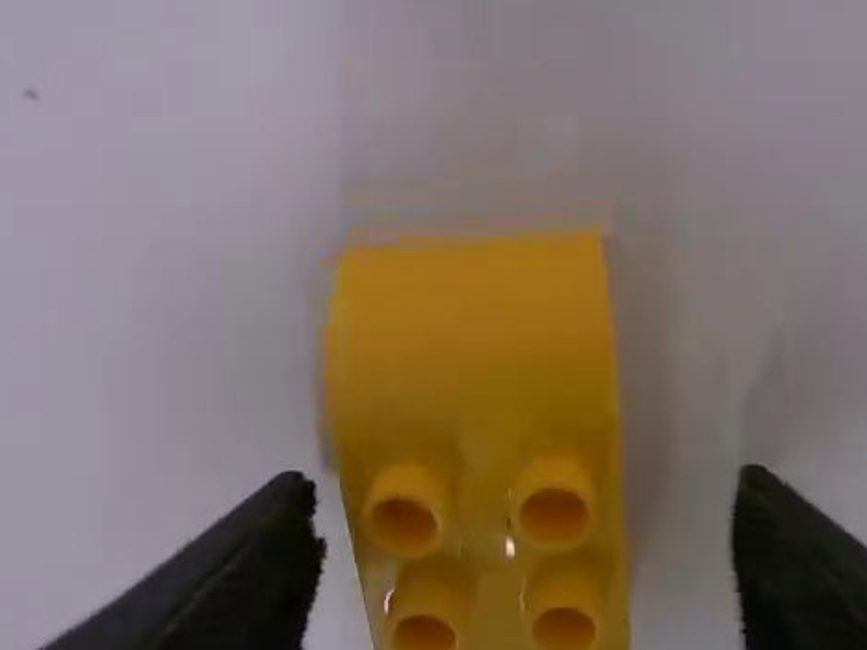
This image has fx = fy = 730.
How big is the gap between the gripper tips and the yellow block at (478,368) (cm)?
3.1
